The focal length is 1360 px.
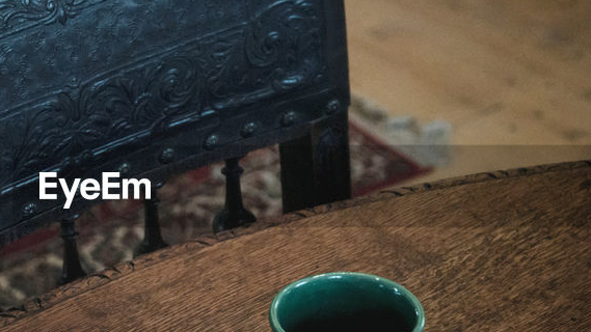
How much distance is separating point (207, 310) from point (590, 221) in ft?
0.92

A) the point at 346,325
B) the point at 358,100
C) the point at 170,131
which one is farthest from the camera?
the point at 358,100

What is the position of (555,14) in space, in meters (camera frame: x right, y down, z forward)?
(0.54, -0.32, 2.87)

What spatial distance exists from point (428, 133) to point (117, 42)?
1.44m

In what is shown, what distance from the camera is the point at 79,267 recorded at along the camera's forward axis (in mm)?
1120

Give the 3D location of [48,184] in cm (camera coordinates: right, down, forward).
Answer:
(-19, 1, 106)

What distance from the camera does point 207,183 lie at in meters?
2.33

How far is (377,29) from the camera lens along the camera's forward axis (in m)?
2.82

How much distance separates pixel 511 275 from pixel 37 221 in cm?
39

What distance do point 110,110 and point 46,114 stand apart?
6 cm

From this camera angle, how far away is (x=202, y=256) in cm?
94

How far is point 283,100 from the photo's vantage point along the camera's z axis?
46.2 inches

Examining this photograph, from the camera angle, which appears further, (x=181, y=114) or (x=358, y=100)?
(x=358, y=100)

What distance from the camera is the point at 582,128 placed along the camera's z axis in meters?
2.47

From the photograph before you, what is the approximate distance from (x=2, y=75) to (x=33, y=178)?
0.30 feet

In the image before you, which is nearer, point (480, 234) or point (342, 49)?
point (480, 234)

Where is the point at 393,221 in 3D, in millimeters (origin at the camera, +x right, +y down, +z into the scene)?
(69, 39, 968)

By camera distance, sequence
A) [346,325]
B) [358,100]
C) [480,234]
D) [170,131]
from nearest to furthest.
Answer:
1. [346,325]
2. [480,234]
3. [170,131]
4. [358,100]

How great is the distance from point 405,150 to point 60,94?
1.43 metres

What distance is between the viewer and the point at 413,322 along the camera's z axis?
759mm

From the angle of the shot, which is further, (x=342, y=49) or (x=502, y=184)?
(x=342, y=49)

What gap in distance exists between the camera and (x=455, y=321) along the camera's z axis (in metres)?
0.86

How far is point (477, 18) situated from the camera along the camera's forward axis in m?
2.86
